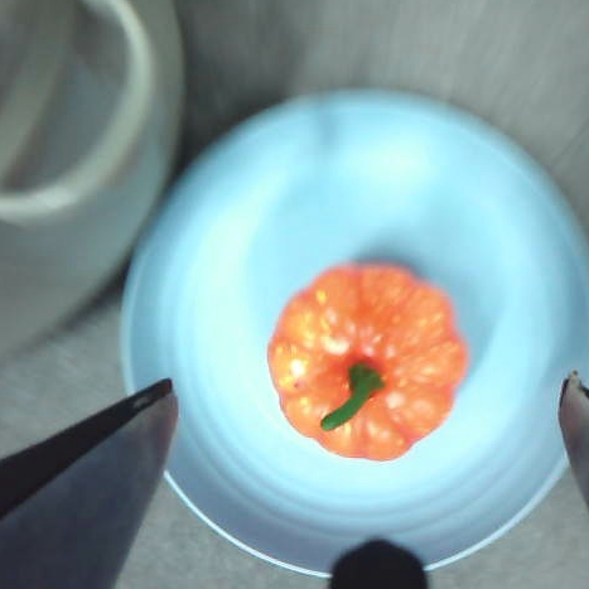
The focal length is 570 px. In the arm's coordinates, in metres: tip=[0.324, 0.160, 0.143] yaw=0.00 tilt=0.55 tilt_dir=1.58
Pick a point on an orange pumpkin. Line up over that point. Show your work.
Orange pumpkin: at (368, 360)
Spot straight below the gripper: (368, 392)
Error right in the picture ≈ 0.000 m
Error up in the picture ≈ 0.011 m
Picture right, in the arm's axes = (cos(yaw), sin(yaw)) = (cos(0.00), sin(0.00)) = (1.000, 0.000)
Picture up, in the arm's axes = (-sin(yaw), cos(yaw)) = (0.000, 1.000)
Move = error right * picture right + error up * picture up = 0.000 * (1.000, 0.000) + 0.011 * (0.000, 1.000) = (0.000, 0.011) m
New position = tip + move = (0.324, 0.160) + (0.000, 0.011) = (0.324, 0.171) m
Distance to move = sqrt(0.000^2 + 0.011^2) = 0.011 m
Lined up already (within 0.02 m)? 0.011 < 0.02, so yes
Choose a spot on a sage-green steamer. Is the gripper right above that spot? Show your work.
Sage-green steamer: at (33, 134)
Spot straight below the gripper: (368, 392)
Error right in the picture ≈ -0.093 m
Error up in the picture ≈ 0.069 m
Picture right, in the arm's axes = (cos(yaw), sin(yaw)) = (cos(0.00), sin(0.00)) = (1.000, 0.000)
Picture up, in the arm's axes = (-sin(yaw), cos(yaw)) = (0.000, 1.000)
Move = error right * picture right + error up * picture up = -0.093 * (1.000, 0.000) + 0.069 * (0.000, 1.000) = (-0.093, 0.069) m
New position = tip + move = (0.324, 0.160) + (-0.093, 0.069) = (0.231, 0.229) m
Distance to move = sqrt((-0.093)^2 + 0.069^2) = 0.116 m
Lined up (within 0.02 m)? 0.116 >= 0.02, so no
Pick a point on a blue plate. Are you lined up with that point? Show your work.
Blue plate: at (245, 209)
Spot straight below the gripper: (368, 392)
Error right in the picture ≈ -0.058 m
Error up in the picture ≈ 0.082 m
Picture right, in the arm's axes = (cos(yaw), sin(yaw)) = (cos(0.00), sin(0.00)) = (1.000, 0.000)
Picture up, in the arm's axes = (-sin(yaw), cos(yaw)) = (0.000, 1.000)
Move = error right * picture right + error up * picture up = -0.058 * (1.000, 0.000) + 0.082 * (0.000, 1.000) = (-0.058, 0.082) m
New position = tip + move = (0.324, 0.160) + (-0.058, 0.082) = (0.266, 0.242) m
Distance to move = sqrt((-0.058)^2 + 0.082^2) = 0.100 m
Lined up (within 0.02 m)? 0.100 >= 0.02, so no
